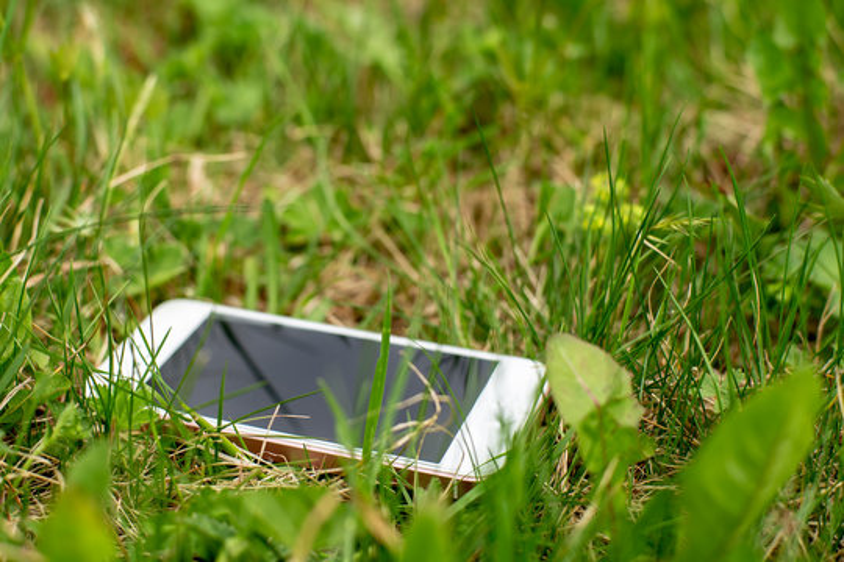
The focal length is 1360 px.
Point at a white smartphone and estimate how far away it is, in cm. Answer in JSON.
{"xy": [330, 381], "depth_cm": 43.7}
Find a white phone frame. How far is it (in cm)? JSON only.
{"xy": [460, 453], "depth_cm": 40.0}
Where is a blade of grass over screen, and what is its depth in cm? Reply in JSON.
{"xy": [379, 381], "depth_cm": 38.7}
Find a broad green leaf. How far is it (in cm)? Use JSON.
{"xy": [596, 403], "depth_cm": 37.4}
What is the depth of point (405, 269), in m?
0.533
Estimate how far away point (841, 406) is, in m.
0.396
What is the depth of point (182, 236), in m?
0.519
